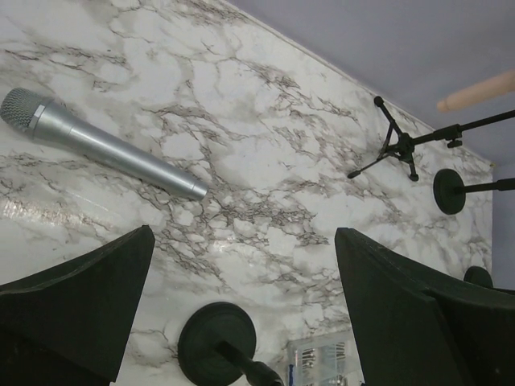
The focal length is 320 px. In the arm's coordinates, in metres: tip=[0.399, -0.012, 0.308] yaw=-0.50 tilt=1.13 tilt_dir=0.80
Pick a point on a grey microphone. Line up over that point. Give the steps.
Grey microphone: at (30, 112)
Spot straight below the gripper: (139, 248)
Gap right in the image: about -0.123 m
Gap up in the image: about 0.133 m
Image right, in the arm's axes = (cos(yaw), sin(yaw)) = (cos(-0.50), sin(-0.50)) = (0.878, -0.479)
Image up, in the arm's axes = (-sin(yaw), cos(yaw)) = (0.479, 0.878)
Move = gap right * image right + gap up * image up = -0.123 * (0.878, -0.479) + 0.133 * (0.479, 0.878) = (-0.044, 0.176) m
New position = tip + move = (0.399, -0.012) + (-0.044, 0.176) = (0.355, 0.164) m
Length of the move = sqrt((-0.044)^2 + 0.176^2) = 0.181 m
Lined up already (within 0.02 m)? 0.181 >= 0.02, so no
